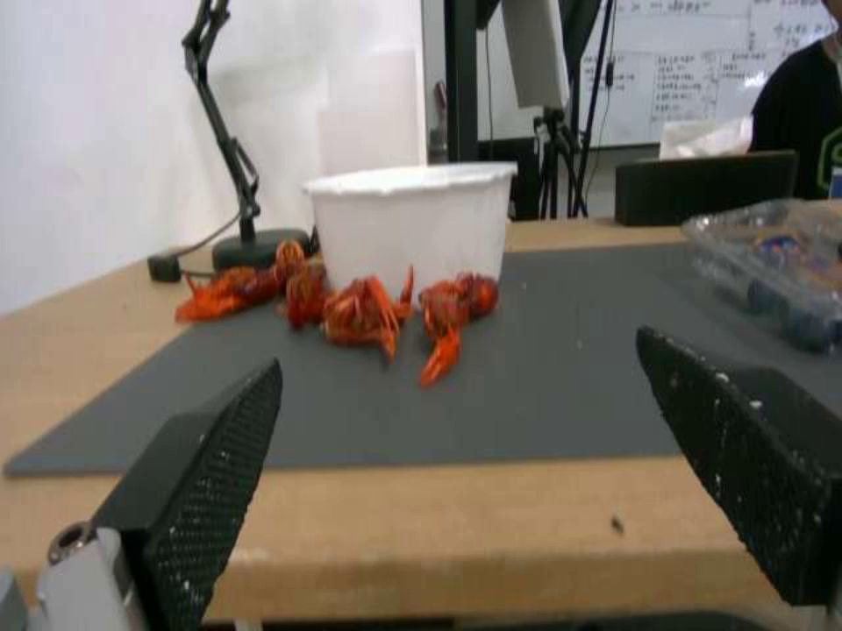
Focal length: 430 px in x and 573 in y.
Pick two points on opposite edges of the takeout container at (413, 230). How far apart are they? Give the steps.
Real size ≈ 18.0 cm
Edge pixels: (319, 238), (505, 223)
Size in pixels = √((505 - 319)² + (238 - 223)²) = 187 px
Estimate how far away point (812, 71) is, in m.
1.602
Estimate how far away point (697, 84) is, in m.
2.401
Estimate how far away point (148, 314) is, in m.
0.467
